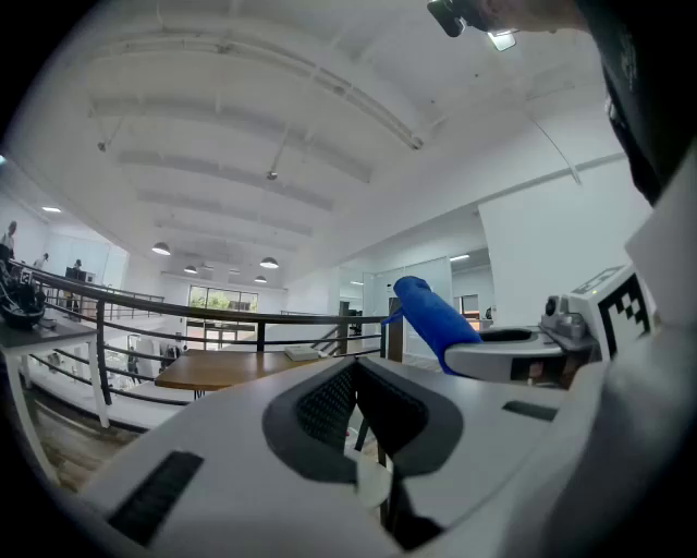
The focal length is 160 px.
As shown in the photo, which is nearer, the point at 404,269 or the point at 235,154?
the point at 235,154

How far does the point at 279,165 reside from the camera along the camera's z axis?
2566 mm

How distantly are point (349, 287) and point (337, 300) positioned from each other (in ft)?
2.875

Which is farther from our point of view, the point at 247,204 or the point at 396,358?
the point at 247,204

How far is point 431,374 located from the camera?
0.072 m

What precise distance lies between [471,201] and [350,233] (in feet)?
7.223

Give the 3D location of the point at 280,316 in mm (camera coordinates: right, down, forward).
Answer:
(-585, 314, 1284)

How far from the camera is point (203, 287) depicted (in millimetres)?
4883

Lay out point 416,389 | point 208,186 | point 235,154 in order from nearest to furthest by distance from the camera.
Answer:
1. point 416,389
2. point 235,154
3. point 208,186

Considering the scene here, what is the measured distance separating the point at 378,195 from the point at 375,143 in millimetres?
859

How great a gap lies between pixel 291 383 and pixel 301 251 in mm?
5714

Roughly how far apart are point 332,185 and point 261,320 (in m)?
3.079

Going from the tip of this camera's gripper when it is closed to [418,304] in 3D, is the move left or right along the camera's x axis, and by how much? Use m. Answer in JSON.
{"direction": "right", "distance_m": 0.058}

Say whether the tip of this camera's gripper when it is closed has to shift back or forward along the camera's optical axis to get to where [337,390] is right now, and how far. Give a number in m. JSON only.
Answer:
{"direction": "back", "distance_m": 0.029}

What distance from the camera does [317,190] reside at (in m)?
3.335

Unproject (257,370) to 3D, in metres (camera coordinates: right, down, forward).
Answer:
(-0.489, 0.478, 0.729)

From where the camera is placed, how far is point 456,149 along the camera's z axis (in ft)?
4.786

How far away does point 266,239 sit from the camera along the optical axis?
493.3 cm

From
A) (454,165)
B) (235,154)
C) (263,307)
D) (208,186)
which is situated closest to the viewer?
(454,165)

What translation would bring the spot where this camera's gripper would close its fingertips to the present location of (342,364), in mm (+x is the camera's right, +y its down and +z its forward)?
(-13, -1, -16)

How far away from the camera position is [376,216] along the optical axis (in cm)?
260.0

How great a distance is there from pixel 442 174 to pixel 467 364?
2.256m

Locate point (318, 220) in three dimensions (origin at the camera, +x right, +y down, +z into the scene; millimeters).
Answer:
(-906, -1618, 4387)

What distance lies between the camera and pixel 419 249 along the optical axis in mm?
4000

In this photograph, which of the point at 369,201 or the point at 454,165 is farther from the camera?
the point at 369,201

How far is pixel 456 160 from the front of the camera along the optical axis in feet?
4.817

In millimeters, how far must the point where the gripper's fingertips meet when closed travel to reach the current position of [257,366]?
948
